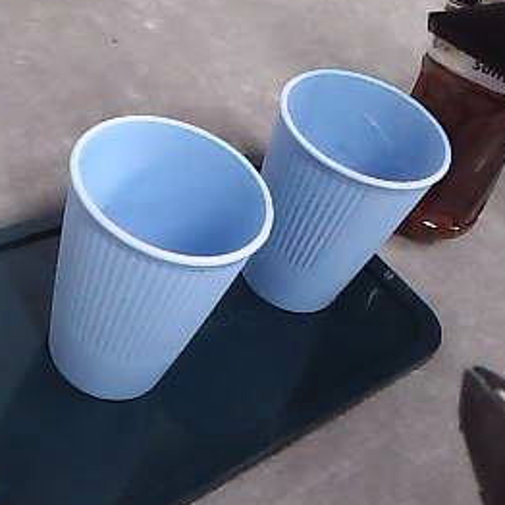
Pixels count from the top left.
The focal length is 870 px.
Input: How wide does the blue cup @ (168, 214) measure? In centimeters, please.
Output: That'd be about 7.2 cm.
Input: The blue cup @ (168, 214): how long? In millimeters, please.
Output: Roughly 121 mm at its longest.
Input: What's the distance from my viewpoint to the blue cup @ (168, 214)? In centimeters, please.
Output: 39.4 cm or so.
